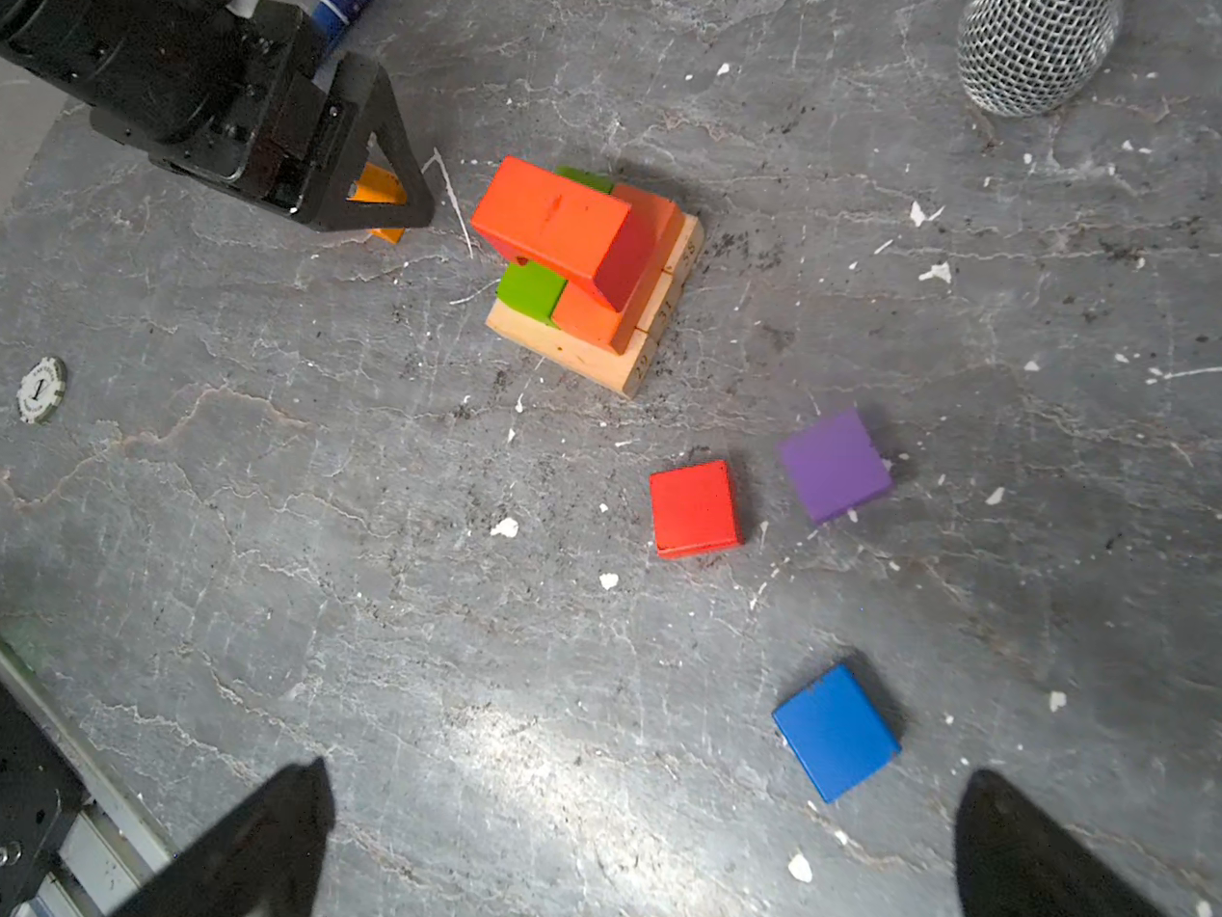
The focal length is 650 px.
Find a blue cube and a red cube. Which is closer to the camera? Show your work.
Blue cube: pixel (831, 725), depth ≈ 20.9 cm
Red cube: pixel (696, 516), depth ≈ 23.8 cm
Compare the depths: 20.9 < 23.8
Closer to the camera: blue cube
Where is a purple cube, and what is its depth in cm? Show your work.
Pixel: (837, 468)
Opposite edges: (793, 484), (873, 447)
Size in pixels = √((873 - 793)² + (484 - 447)²) = 88 px
Real size ≈ 3.0 cm
Distance = focal length × real size / size in pixels = 650 × 3.0 / 88 = 22.2 cm
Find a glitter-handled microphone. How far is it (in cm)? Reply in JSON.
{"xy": [1043, 13], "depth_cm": 20.9}
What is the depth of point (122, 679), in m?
0.330
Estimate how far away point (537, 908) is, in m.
0.240
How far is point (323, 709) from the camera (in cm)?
28.8
